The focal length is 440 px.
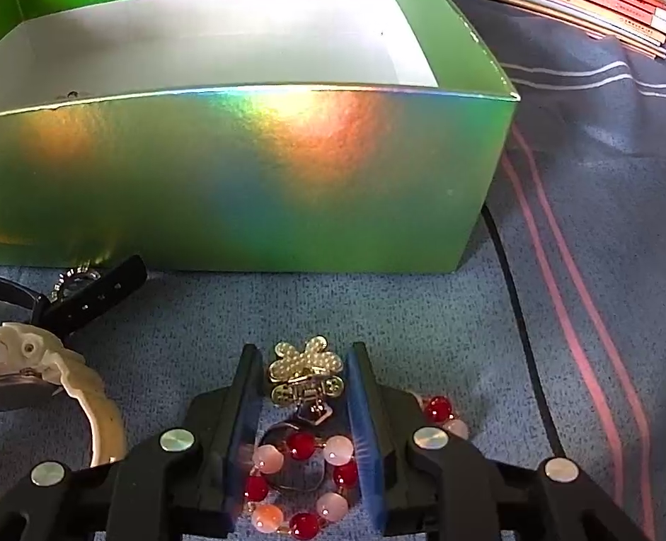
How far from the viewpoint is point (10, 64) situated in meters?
0.219

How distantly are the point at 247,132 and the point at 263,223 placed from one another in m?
0.034

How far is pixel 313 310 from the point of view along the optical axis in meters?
0.144

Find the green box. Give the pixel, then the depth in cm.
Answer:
[185,183], 11.2 cm

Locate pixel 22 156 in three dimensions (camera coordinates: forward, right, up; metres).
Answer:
(0.098, -0.088, 0.032)

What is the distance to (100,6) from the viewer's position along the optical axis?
22.8 centimetres

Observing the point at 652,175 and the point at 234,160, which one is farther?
the point at 652,175

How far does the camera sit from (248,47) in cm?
25.3

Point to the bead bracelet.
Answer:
(305, 477)

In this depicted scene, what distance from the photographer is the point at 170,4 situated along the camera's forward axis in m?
0.236

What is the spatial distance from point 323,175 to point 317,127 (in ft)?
0.052

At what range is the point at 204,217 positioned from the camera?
0.124 m

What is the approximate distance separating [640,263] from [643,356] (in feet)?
0.161

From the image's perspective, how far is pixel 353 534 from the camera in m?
0.102

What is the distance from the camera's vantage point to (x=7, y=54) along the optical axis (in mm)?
214

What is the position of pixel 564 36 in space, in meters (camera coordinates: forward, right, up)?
(0.265, 0.182, 0.175)

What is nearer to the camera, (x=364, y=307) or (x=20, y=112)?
(x=20, y=112)

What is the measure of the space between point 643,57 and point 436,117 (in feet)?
1.231

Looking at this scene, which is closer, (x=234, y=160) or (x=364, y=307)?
(x=234, y=160)
